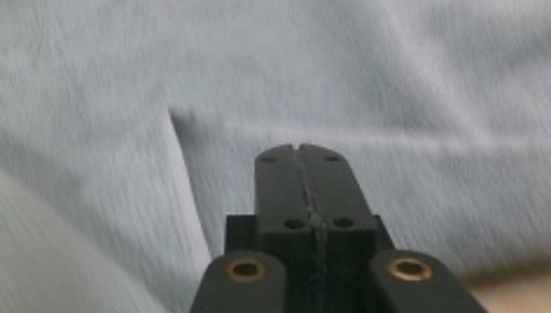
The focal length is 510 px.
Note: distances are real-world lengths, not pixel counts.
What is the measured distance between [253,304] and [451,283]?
27 millimetres

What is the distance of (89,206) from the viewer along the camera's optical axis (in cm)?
19.3

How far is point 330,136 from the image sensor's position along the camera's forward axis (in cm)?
20.0

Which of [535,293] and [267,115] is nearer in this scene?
[535,293]

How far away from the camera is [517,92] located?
0.196 m

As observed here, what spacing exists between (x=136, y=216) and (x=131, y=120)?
54 mm

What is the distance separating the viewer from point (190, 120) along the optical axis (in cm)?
20.9

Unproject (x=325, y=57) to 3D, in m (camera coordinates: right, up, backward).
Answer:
(0.022, 0.045, -0.230)

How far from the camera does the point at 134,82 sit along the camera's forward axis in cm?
23.5

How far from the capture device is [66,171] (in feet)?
0.681

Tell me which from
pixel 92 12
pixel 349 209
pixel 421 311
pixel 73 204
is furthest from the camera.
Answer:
pixel 92 12

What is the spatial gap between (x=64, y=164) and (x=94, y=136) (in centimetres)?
1.8

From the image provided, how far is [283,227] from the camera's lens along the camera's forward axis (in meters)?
0.080

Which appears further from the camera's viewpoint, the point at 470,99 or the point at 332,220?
the point at 470,99

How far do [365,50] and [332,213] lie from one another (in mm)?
154

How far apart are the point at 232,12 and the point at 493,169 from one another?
0.152m

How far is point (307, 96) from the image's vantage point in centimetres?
21.9

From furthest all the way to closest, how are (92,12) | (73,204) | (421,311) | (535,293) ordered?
(92,12), (73,204), (535,293), (421,311)

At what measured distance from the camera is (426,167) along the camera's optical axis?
17.4 cm

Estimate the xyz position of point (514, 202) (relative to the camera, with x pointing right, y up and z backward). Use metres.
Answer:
(0.076, -0.014, -0.164)

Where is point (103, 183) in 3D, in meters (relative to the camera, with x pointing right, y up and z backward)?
(-0.068, -0.011, -0.199)

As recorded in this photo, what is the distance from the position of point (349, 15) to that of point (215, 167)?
9.9 cm

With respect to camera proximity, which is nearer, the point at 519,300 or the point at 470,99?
the point at 519,300
